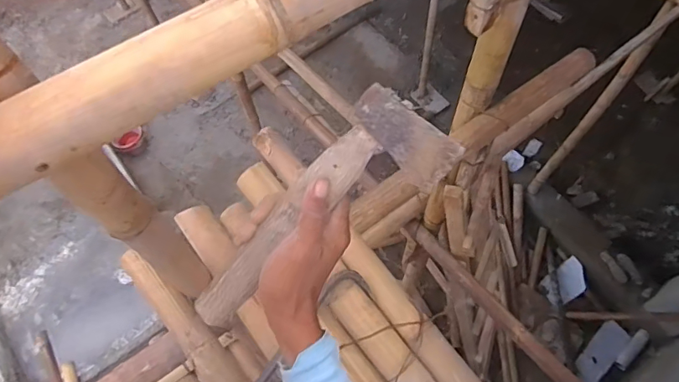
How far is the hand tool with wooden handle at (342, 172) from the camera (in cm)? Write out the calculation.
Endpoints: (402, 100), (214, 330)
Real size: about 25.4 cm
Apparent size = sqrt((402 - 214)^2 + (330 - 100)^2) = 297 px
Focal length: about 490 px
Depth = focal length * real size / apparent size = 490 * 25.4 / 297 = 41.9 cm
